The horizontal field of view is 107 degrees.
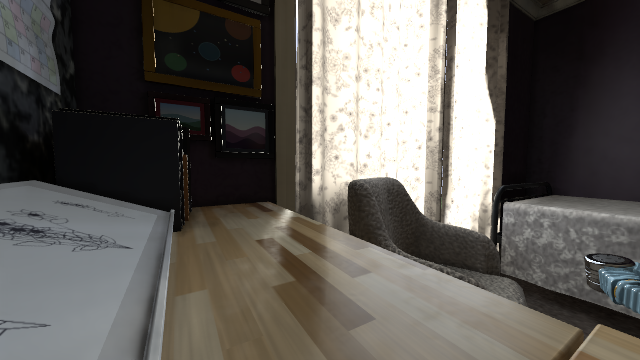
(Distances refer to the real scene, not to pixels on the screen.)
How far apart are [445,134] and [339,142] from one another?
2.579ft

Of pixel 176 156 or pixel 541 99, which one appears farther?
pixel 541 99

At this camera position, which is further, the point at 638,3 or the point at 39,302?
the point at 638,3

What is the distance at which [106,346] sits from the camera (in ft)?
0.461

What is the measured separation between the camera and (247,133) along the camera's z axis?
1033 millimetres

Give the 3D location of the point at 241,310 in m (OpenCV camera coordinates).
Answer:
(-0.092, 0.153, 0.279)

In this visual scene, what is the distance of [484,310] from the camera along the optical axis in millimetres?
280

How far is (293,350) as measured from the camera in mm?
219

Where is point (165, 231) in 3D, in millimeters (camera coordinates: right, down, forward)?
(-263, 88, 407)

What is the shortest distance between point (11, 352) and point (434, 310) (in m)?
0.336

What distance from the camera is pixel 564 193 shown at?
229.5 cm

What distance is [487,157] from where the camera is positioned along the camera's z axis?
6.268 feet

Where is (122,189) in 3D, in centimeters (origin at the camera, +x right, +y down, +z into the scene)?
(-45.1, 2.2, 54.6)

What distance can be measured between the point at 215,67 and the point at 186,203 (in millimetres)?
572

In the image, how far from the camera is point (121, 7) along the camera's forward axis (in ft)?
2.670

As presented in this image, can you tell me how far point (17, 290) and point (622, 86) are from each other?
132.61 inches

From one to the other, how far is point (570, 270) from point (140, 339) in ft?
7.006

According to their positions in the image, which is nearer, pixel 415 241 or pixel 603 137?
pixel 415 241

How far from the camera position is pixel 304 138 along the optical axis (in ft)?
3.602

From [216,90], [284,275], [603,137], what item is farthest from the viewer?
[603,137]

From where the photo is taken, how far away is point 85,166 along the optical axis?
513 millimetres

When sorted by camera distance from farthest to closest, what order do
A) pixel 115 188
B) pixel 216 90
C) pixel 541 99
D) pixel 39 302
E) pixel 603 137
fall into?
pixel 541 99
pixel 603 137
pixel 216 90
pixel 115 188
pixel 39 302

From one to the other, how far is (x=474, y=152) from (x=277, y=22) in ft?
5.419
